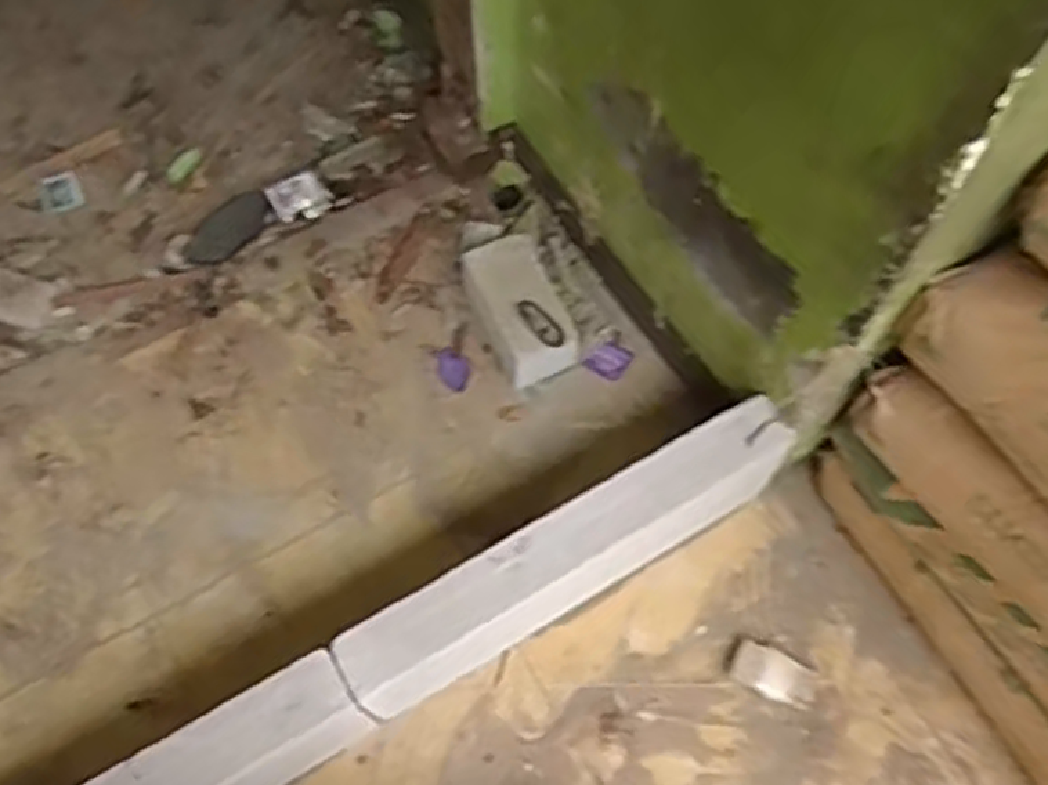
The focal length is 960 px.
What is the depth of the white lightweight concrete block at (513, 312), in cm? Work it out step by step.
Opposite edges: (487, 242), (553, 375)
Real size ≈ 22.4 cm
Size in pixels = √((553 - 487)² + (375 - 242)²) = 148 px
Distance = focal length × real size / size in pixels = 960 × 22.4 / 148 = 145.3 cm
